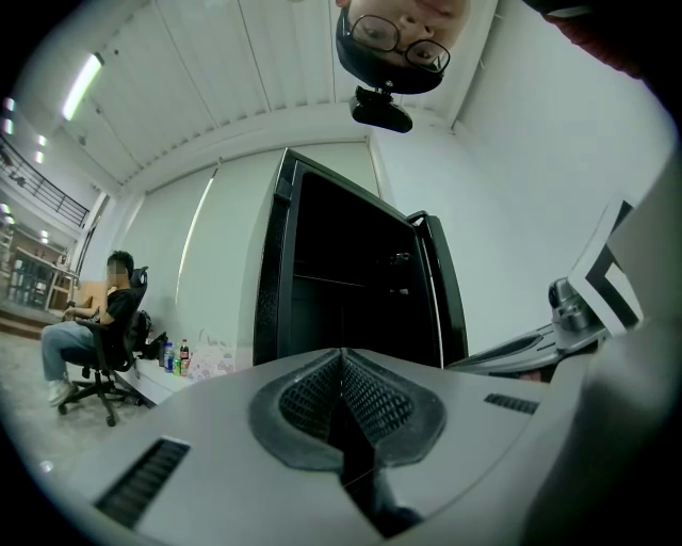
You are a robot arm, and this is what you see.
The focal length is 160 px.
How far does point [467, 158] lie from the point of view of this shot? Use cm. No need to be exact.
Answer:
106 centimeters
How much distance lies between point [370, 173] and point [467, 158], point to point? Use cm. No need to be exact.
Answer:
94 centimeters
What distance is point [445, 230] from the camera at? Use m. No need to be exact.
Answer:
0.87 meters
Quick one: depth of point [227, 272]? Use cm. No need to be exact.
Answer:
112 centimeters
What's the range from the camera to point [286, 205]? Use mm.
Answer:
202 millimeters
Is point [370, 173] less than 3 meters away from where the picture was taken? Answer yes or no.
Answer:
yes
